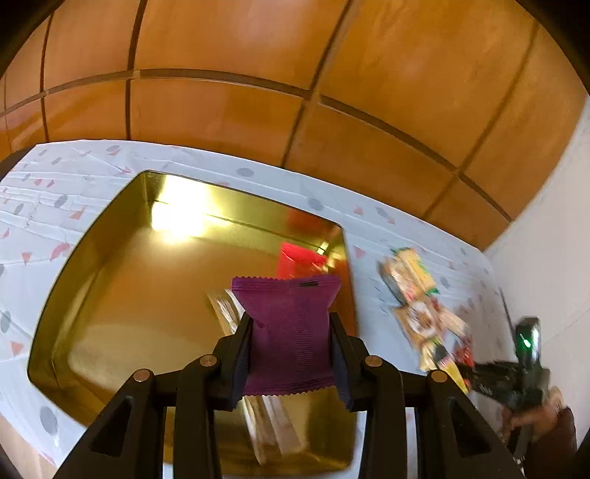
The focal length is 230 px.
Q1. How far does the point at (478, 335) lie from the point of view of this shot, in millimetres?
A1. About 335mm.

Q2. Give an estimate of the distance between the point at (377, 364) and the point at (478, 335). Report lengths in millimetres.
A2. About 468mm.

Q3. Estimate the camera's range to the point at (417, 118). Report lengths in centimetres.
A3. About 34.2cm.

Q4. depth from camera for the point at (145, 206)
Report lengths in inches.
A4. About 10.5in.

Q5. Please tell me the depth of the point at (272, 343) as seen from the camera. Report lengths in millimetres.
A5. About 100mm.

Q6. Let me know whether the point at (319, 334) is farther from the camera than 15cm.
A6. No.

